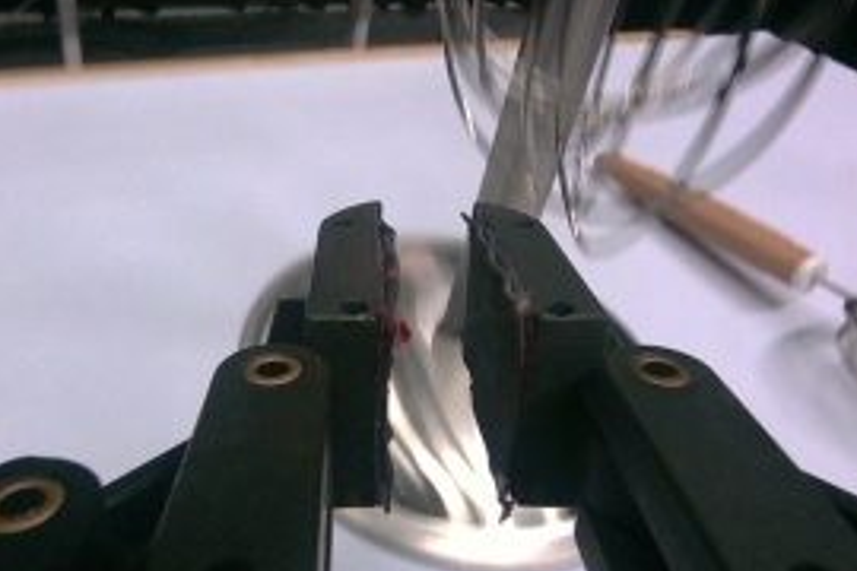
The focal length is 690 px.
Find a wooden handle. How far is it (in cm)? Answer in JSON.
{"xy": [699, 217], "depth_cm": 31.0}
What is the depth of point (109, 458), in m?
0.192
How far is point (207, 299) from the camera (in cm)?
24.9
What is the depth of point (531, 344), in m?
0.075
